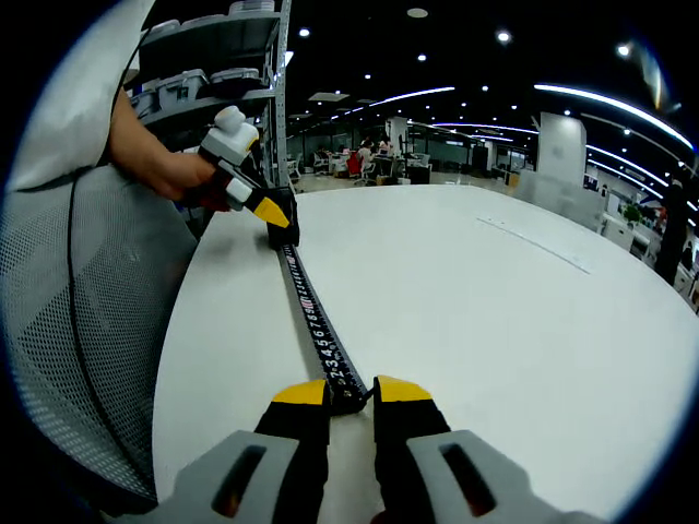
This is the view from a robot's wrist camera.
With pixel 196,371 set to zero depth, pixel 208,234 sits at 27.6 cm.
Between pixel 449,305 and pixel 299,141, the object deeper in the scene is pixel 299,141.
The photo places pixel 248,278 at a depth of 25.4 cm.
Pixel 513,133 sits 427.6 cm from the camera.
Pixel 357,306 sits 21.1 cm from the camera.
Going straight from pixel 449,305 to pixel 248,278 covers 22.2 cm.
